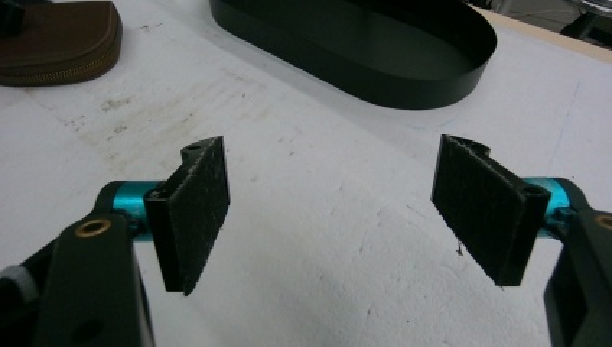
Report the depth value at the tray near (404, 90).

Looks like 23.5 centimeters.

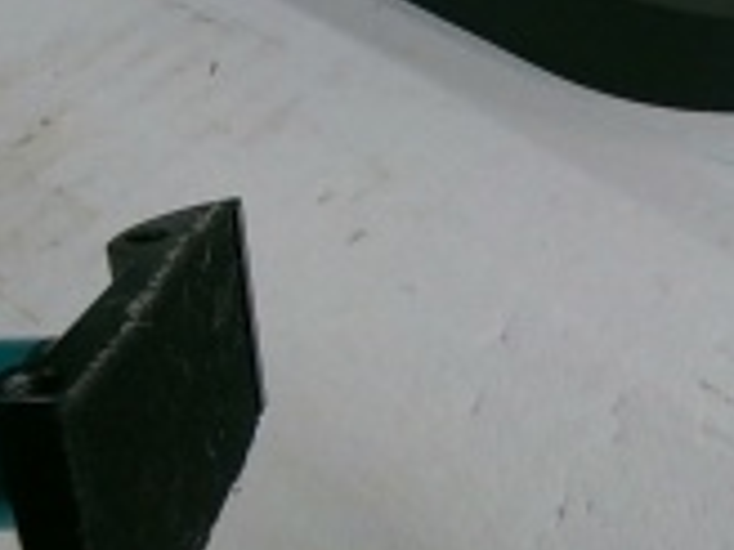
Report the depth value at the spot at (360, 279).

Looks like 21.5 centimeters.

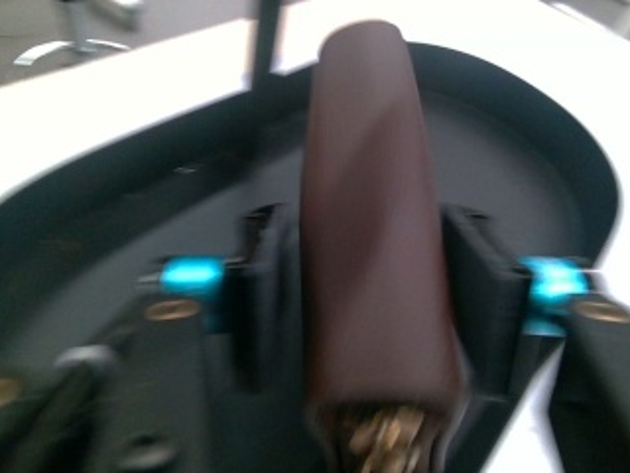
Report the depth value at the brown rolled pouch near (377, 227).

Looks like 9.3 centimeters.

